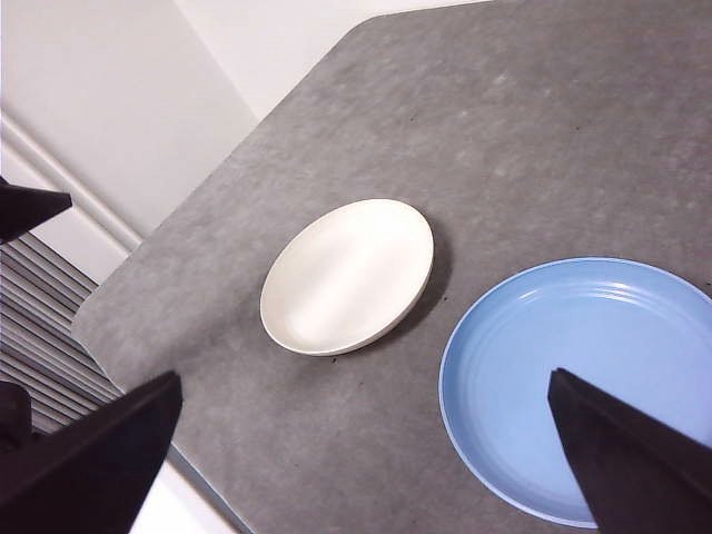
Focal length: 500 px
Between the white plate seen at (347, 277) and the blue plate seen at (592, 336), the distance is 253 mm.
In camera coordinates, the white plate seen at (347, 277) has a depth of 540 mm.
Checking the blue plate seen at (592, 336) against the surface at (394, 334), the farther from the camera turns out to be the surface at (394, 334).
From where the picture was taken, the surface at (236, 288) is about 624 mm away.
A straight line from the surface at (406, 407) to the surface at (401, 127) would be 409 mm long.
